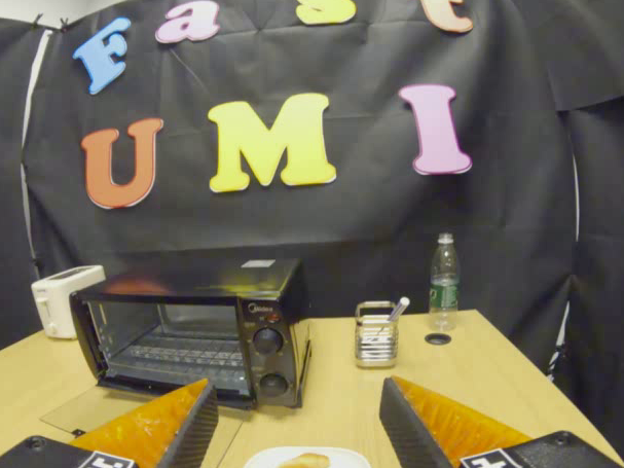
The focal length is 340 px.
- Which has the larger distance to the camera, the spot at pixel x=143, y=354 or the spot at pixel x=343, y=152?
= spot at pixel x=343, y=152
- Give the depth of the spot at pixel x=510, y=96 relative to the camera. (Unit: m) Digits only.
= 0.780
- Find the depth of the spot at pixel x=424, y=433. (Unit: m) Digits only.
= 0.090
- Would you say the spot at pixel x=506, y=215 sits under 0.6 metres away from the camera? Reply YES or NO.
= NO.
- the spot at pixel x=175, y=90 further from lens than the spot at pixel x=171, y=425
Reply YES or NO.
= YES.
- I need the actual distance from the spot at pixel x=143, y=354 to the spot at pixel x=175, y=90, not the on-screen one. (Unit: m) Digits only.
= 0.906
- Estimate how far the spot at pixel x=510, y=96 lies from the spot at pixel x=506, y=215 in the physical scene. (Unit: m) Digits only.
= 0.420
